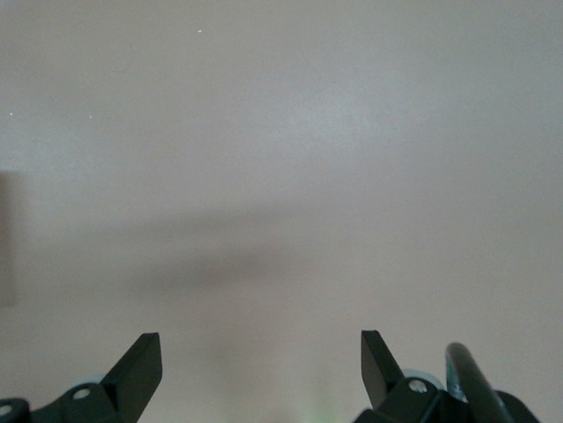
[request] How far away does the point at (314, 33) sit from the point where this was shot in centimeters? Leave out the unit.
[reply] 57.2
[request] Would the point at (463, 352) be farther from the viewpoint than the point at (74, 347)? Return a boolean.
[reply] False
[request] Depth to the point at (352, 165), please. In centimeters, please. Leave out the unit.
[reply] 60.5
